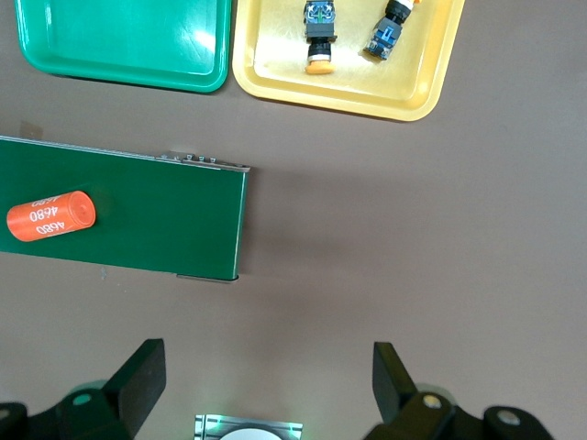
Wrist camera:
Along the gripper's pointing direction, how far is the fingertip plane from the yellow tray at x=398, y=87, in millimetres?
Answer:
Estimated 332 mm.
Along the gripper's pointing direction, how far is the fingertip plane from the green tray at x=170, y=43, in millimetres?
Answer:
Estimated 321 mm.
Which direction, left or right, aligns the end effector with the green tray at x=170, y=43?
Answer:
I'd say left.
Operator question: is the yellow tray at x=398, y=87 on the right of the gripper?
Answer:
yep
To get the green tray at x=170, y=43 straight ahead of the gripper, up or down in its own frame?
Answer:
Go up.
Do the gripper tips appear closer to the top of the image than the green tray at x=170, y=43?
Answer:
Nope.
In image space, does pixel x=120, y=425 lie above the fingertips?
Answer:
Nope.
